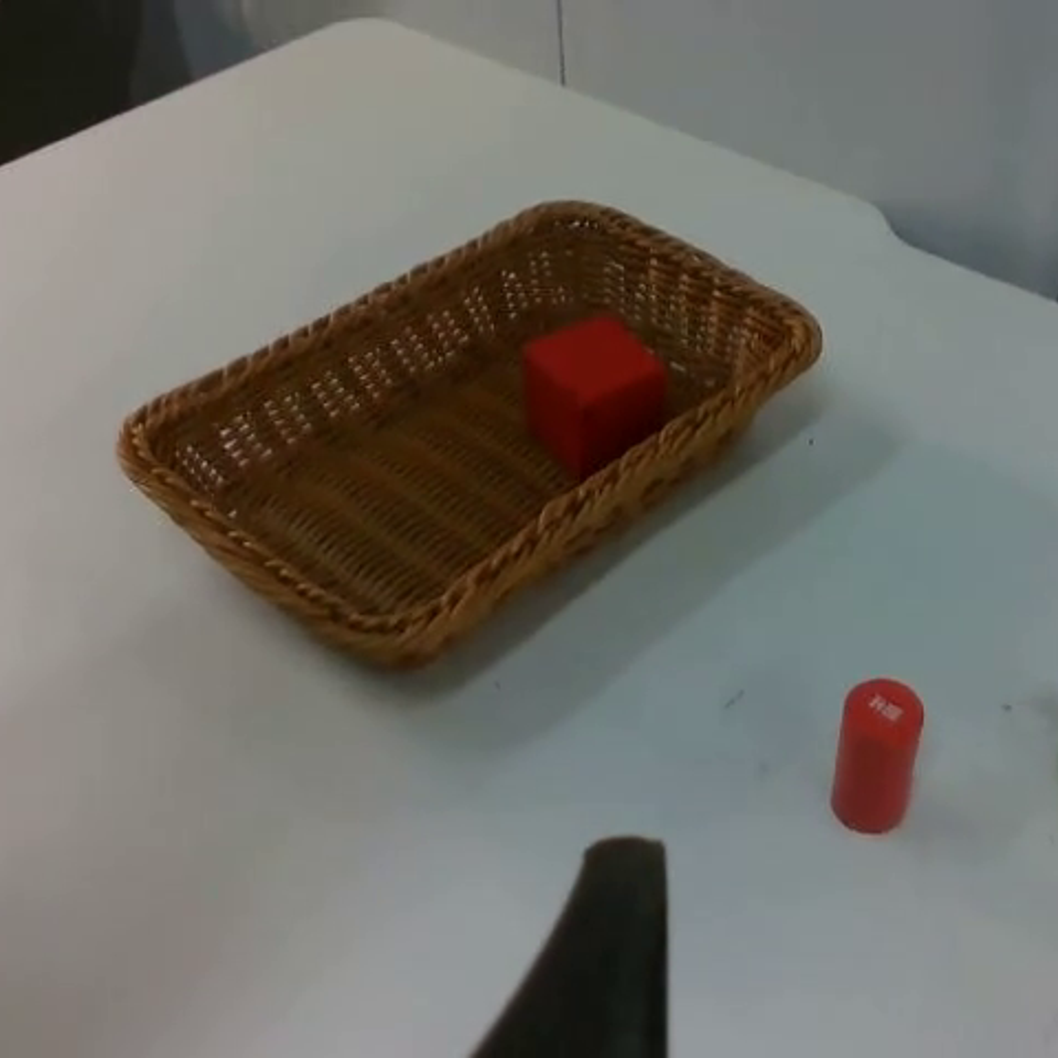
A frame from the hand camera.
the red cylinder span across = 1.1 inches
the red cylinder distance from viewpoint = 18.6 inches
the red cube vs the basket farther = the red cube
